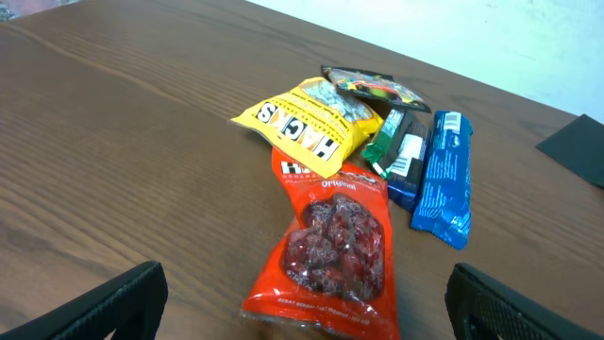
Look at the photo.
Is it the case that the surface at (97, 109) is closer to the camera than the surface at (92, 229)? no
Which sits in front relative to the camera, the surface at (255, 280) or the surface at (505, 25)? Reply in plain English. When the surface at (255, 280) and the surface at (505, 25) are compared by distance to the camera, the closer is the surface at (255, 280).
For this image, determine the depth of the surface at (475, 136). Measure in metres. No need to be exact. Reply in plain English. Measured from the camera, the surface at (475, 136) is 0.42 metres away.
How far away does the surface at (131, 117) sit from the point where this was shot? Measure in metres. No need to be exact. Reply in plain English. Looking through the camera, the surface at (131, 117) is about 0.32 metres away.
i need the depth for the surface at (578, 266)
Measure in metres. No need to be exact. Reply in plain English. Along the camera's viewing axis, the surface at (578, 266) is 0.29 metres out.
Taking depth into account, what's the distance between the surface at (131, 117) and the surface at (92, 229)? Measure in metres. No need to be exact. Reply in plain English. The actual distance between the surface at (131, 117) and the surface at (92, 229) is close to 0.14 metres.
